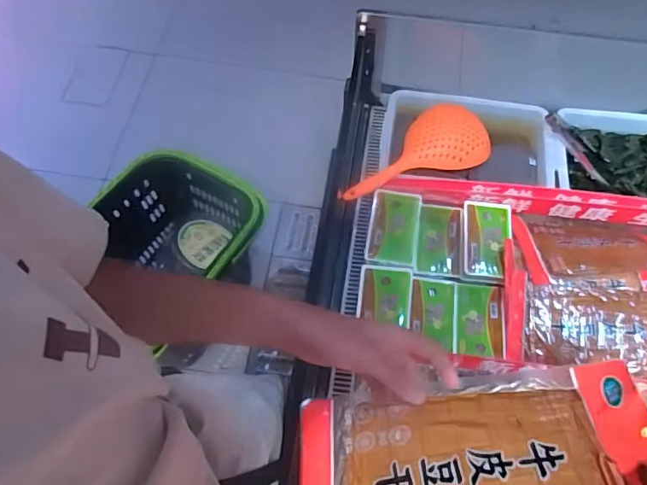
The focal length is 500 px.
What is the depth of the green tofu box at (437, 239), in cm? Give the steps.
Endpoints: (442, 204), (436, 276)
Physical size ≈ 13.5 cm
Size in pixels = √((442 - 436)² + (276 - 204)²) = 72 px
Distance from the camera = focal length × physical size / size in pixels = 500 × 13.5 / 72 = 93.8 cm
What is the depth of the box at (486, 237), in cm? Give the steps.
Endpoints: (486, 202), (486, 282)
Physical size ≈ 14.4 cm
Size in pixels = 282 - 202 = 80 px
Distance from the camera = focal length × physical size / size in pixels = 500 × 14.4 / 80 = 90.0 cm
